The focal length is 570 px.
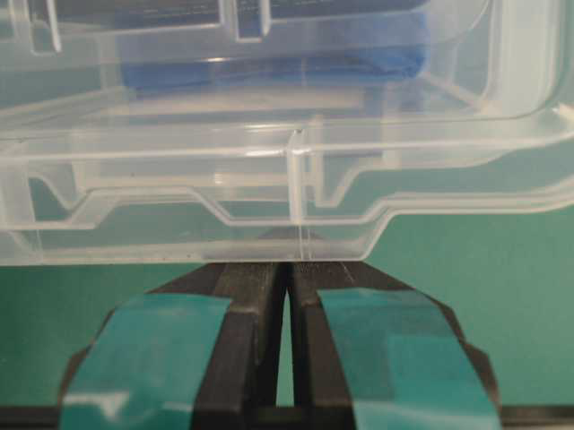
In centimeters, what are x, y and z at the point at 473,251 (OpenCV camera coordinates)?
(11.0, 2.2, 31.9)

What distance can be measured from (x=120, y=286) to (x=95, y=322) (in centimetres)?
3.1

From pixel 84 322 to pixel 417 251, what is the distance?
0.689 ft

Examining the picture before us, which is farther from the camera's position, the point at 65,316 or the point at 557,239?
the point at 65,316

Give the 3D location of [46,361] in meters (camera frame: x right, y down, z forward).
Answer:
(-0.151, 0.098, 0.371)

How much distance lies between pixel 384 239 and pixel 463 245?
4.4 centimetres

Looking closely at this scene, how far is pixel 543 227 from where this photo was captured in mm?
310

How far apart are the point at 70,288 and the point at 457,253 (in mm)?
236

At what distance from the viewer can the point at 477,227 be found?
31.6 cm

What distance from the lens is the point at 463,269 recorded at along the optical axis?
0.32 m

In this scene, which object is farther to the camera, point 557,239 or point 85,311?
point 85,311

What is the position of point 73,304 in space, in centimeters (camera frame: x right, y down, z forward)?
(-12.8, 5.9, 35.9)

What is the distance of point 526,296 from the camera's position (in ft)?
1.05

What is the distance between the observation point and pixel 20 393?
38.0cm

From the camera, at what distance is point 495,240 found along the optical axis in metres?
0.32

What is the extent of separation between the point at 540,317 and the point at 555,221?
0.06 m

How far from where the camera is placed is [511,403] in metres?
0.34

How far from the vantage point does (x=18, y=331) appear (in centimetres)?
36.9

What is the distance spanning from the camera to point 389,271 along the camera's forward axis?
0.33 meters

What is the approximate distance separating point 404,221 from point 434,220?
0.053 feet
